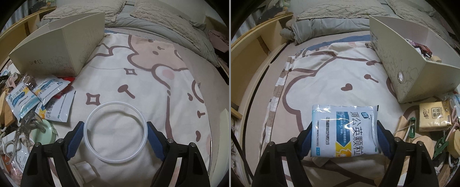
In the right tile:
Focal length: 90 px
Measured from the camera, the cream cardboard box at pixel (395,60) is 5 inches away.
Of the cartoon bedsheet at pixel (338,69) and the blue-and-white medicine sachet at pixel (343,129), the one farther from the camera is the cartoon bedsheet.
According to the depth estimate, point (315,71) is 9 inches from the camera.
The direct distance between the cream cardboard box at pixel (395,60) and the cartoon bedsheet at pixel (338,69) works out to 6 inches.
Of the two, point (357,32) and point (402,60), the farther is point (357,32).
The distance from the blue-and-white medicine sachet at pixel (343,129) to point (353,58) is 9 inches.
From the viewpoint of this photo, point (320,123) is 4 inches away.
